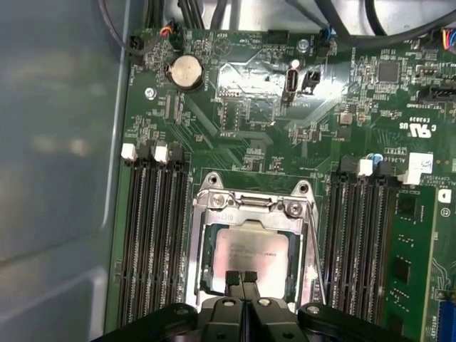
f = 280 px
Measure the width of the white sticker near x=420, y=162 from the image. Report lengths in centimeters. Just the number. 1.3
